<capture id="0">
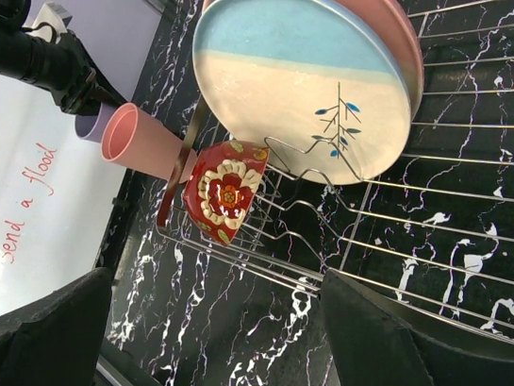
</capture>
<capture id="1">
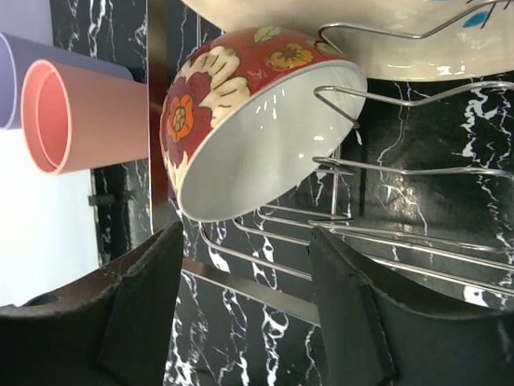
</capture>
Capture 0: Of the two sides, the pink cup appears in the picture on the left.
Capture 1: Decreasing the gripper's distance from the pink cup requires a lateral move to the left.
